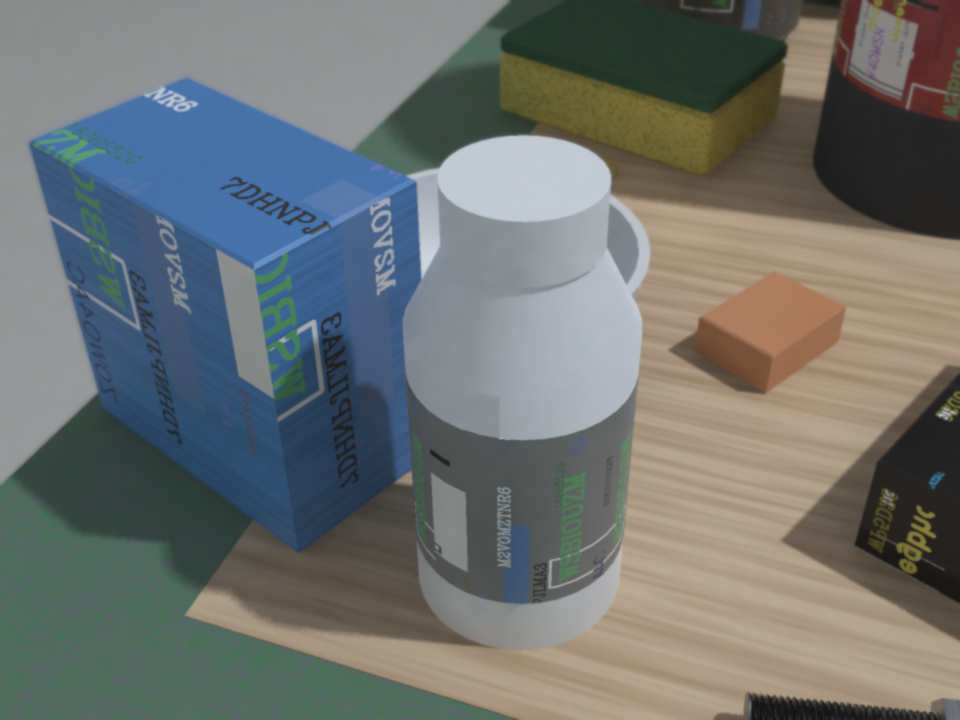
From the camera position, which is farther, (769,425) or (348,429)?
(769,425)

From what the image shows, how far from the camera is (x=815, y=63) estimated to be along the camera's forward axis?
0.47m

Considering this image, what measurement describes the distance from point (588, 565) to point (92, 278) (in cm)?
13.3

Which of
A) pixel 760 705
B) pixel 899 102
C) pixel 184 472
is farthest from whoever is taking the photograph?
pixel 899 102

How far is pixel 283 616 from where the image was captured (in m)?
0.25

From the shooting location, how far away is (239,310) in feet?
0.75

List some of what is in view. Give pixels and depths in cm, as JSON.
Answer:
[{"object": "block", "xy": [769, 330], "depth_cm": 31.1}, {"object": "bottle", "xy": [521, 395], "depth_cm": 20.2}]

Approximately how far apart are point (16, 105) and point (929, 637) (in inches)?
100.96

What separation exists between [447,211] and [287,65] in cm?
255.6

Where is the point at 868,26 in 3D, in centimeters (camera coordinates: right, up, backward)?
(11.8, 10.1, -35.4)

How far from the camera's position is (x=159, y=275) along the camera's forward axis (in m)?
0.25

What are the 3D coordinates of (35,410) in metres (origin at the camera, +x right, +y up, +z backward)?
(-0.649, -0.074, -1.699)

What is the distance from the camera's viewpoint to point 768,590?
257mm

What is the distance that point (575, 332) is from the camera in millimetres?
202

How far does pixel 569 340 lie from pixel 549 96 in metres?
0.24

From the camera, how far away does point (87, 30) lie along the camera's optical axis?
110.44 inches

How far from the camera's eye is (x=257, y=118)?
266 millimetres

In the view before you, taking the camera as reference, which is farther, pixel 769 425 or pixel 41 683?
pixel 769 425
